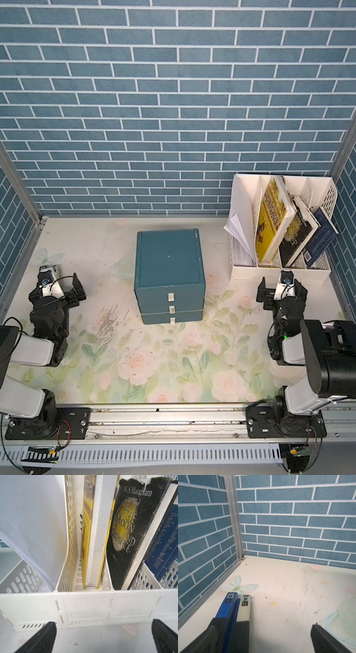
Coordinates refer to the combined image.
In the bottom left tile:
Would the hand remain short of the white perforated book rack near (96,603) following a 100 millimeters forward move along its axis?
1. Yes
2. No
2. No

